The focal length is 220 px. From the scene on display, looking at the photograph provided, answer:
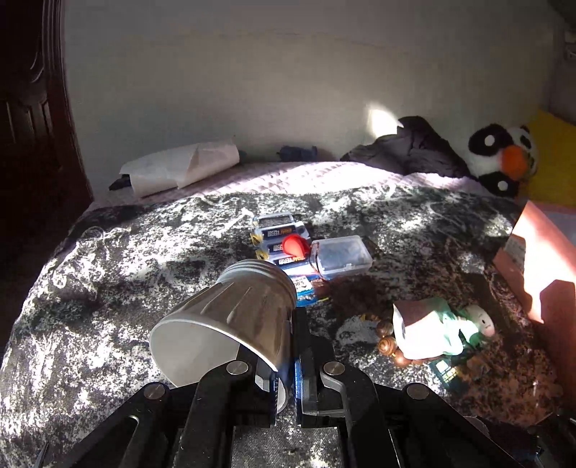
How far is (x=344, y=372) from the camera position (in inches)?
2.96

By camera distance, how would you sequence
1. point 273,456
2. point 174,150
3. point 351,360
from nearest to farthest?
point 273,456
point 351,360
point 174,150

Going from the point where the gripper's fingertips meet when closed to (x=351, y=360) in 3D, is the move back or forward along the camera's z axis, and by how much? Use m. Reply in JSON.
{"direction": "forward", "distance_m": 0.101}

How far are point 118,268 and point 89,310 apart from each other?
0.264ft

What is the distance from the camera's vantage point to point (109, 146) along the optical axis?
59.0cm

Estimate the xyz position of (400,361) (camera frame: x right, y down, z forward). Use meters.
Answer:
(0.111, 0.118, 0.217)

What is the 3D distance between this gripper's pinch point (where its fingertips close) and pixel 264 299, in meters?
0.02

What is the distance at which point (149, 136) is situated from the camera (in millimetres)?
596

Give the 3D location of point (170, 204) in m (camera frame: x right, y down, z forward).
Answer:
(-0.216, -0.068, 0.440)

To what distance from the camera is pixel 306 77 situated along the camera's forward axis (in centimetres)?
54.9

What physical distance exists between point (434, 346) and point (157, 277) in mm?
332

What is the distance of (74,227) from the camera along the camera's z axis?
0.39 m

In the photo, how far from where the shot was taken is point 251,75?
0.54 m

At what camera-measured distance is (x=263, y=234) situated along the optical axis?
14.03 inches

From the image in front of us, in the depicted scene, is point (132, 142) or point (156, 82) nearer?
point (156, 82)

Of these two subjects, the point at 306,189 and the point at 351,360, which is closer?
the point at 351,360

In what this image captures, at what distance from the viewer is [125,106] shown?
53.1cm

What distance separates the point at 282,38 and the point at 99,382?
720 mm

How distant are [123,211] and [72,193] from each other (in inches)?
18.62

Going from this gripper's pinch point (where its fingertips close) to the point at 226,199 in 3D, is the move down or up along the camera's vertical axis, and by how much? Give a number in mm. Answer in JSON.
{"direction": "up", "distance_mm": 107}

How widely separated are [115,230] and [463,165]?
0.90m

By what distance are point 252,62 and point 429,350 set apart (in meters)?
0.66

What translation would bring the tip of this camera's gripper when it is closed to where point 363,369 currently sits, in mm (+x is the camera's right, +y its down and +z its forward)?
(75, 91, 92)

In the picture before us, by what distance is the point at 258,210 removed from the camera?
0.42 meters

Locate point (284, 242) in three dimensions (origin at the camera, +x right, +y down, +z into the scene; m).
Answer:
(-0.004, 0.001, 0.337)

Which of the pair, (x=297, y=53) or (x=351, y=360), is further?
(x=297, y=53)

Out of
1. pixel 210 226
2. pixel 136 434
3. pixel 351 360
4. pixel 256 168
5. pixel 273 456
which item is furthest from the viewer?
pixel 256 168
